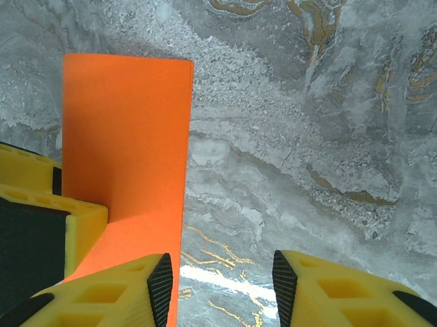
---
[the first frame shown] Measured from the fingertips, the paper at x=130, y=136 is 10.5 cm away.
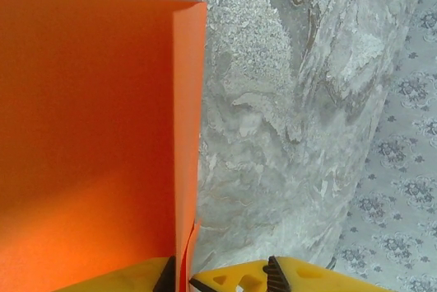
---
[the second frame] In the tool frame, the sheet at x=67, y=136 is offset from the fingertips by 4.5 cm left, 3.5 cm up and 1.7 cm forward.
